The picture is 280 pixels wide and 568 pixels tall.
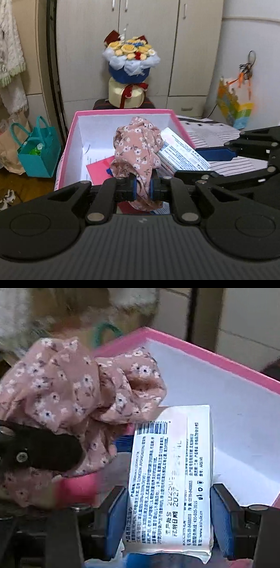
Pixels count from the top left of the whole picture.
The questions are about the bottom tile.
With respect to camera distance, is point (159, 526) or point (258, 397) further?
point (258, 397)

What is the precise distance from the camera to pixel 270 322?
2.981ft

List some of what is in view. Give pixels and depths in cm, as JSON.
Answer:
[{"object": "white tissue packet", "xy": [170, 479], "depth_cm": 15.1}]

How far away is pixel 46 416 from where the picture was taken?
0.149 meters

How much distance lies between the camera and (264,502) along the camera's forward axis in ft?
1.053

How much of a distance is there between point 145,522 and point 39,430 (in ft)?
0.193

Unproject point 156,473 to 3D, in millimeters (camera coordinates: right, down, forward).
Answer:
(7, 20, 154)

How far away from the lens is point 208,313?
1.140m

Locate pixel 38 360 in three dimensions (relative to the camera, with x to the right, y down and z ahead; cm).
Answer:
(-4.5, -3.0, 14.8)

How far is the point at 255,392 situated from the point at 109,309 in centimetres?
93.7

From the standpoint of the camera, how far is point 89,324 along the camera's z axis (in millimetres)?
1140

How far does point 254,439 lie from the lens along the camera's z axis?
1.101ft

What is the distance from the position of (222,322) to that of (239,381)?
0.758 metres

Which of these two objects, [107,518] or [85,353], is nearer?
[107,518]

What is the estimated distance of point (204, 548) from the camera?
0.131 meters

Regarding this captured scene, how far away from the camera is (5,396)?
0.143 metres

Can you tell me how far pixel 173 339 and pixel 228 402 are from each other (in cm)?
8.4

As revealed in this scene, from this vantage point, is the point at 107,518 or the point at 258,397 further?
the point at 258,397
